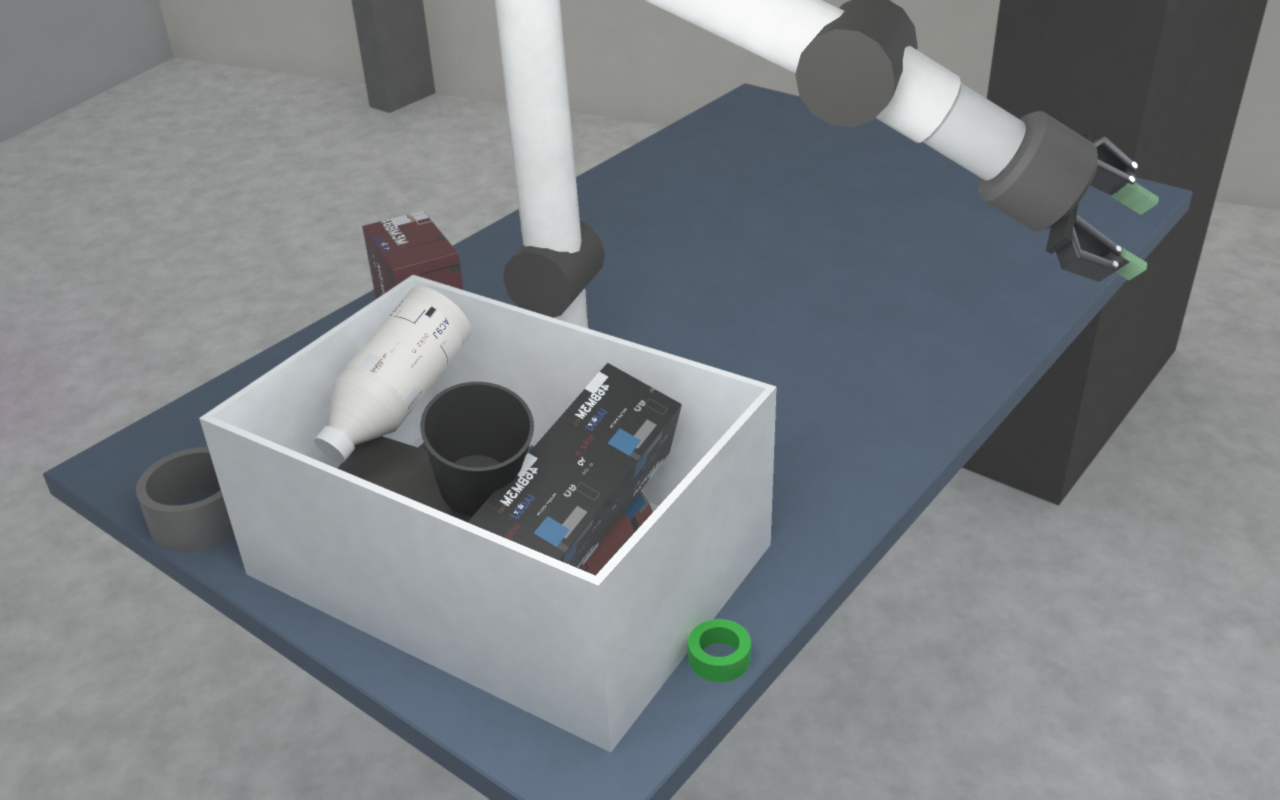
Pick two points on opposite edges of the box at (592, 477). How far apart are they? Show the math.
True size ≈ 8.9 cm
Opposite edges: (542, 438), (628, 505)
Size in the image = sqrt((628 - 542)^2 + (505 - 438)^2) = 109 px
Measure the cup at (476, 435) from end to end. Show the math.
True size ≈ 8.9 cm
Opposite edges: (434, 473), (520, 397)
Size in the image = sqrt((520 - 434)^2 + (473 - 397)^2) = 115 px
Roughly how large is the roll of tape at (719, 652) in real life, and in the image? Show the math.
True size ≈ 5.1 cm
Opposite edges: (719, 619), (719, 681)
Size in the image = 681 - 619 = 62 px
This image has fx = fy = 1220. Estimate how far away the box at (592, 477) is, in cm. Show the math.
Distance = focal length * true size / size in the image = 1220 * 8.9 / 109 = 99.6 cm
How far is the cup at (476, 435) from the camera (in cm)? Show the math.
Distance = focal length * true size / size in the image = 1220 * 8.9 / 115 = 94.4 cm
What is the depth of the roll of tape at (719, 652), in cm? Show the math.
Distance = focal length * true size / size in the image = 1220 * 5.1 / 62 = 100.4 cm
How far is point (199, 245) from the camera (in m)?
3.305
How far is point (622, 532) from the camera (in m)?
1.012
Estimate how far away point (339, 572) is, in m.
0.977
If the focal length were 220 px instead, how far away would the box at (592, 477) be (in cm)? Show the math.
Distance = focal length * true size / size in the image = 220 * 8.9 / 109 = 18.0 cm
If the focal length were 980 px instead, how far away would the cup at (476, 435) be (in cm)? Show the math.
Distance = focal length * true size / size in the image = 980 * 8.9 / 115 = 75.8 cm
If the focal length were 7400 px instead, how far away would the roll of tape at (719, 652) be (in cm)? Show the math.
Distance = focal length * true size / size in the image = 7400 * 5.1 / 62 = 608.7 cm
